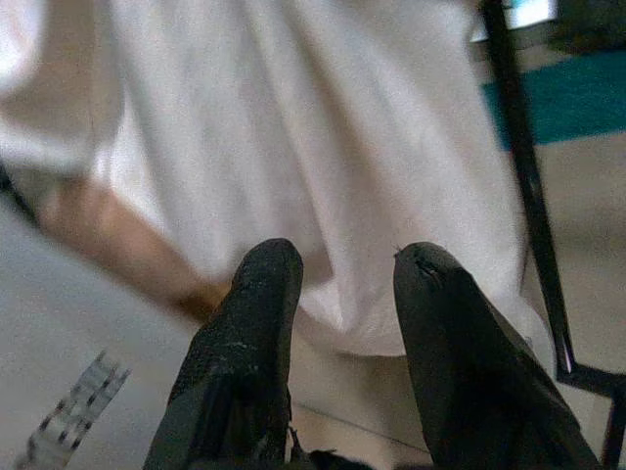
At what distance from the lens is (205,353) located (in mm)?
63

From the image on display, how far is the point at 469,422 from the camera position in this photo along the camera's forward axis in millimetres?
63

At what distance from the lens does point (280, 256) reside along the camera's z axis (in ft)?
0.291

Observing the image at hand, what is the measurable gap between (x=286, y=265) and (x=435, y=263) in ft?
0.103

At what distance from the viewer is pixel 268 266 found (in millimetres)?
83

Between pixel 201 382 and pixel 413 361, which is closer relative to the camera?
pixel 201 382

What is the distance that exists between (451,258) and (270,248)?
0.040 metres

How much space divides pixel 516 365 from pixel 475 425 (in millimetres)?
12

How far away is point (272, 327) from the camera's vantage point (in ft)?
0.220

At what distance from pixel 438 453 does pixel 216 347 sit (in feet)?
0.136

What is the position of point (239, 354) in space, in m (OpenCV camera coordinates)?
(-0.012, 0.019, 0.061)

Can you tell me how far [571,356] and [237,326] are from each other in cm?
72.4

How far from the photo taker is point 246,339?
0.064m

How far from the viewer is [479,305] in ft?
0.228

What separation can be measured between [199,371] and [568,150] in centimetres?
103.4

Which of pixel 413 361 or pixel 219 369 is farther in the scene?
pixel 413 361

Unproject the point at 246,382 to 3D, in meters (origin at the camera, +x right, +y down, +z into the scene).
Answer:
(-0.010, 0.022, 0.059)

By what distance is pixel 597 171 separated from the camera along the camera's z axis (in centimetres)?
84.9

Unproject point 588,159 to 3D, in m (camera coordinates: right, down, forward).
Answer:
(0.595, -0.164, 0.866)

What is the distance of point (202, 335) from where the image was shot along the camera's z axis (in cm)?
6.6
